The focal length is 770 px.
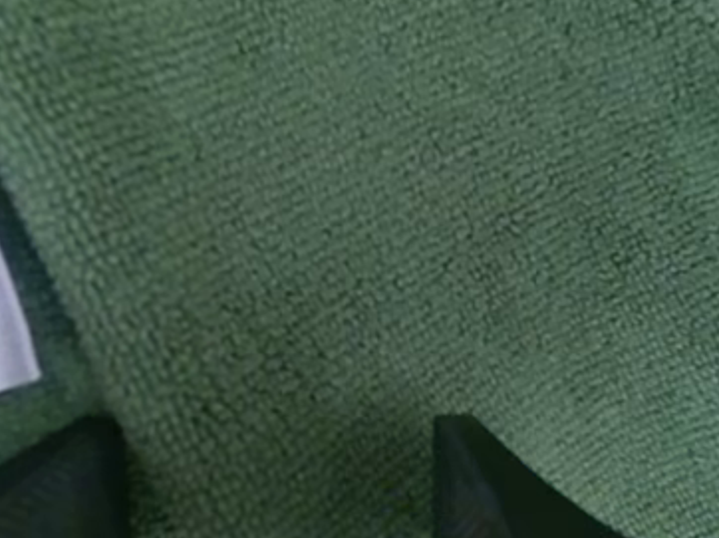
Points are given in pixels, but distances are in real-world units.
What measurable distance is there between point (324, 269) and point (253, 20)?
0.041 m

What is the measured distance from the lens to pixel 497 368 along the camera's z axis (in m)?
0.132

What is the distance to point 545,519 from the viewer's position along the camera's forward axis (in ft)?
0.261

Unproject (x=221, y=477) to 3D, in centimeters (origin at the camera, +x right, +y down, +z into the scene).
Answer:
(-2.0, 3.1, 11.4)

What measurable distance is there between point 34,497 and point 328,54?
0.252ft

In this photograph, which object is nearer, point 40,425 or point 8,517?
point 8,517

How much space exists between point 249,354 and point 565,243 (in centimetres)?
6.0

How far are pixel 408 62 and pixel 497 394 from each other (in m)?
0.058

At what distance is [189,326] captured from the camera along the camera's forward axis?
111 mm

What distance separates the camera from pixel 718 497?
14.8 centimetres

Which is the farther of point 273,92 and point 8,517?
point 273,92

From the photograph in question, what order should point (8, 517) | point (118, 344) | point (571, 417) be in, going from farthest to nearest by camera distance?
point (571, 417), point (118, 344), point (8, 517)

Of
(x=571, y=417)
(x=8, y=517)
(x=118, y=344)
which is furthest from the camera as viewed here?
(x=571, y=417)

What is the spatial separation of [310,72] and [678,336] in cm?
8.6

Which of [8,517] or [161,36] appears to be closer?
[8,517]

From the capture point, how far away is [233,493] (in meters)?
0.115

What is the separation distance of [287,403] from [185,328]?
0.064 ft

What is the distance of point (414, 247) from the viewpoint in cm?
12.7

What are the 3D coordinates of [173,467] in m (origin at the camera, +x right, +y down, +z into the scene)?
(-0.027, 0.029, 0.112)

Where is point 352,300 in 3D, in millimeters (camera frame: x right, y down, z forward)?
(-1, 5, 123)

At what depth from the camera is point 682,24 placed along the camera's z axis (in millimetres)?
148

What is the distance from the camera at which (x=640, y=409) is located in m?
0.143

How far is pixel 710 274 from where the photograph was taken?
0.504 ft
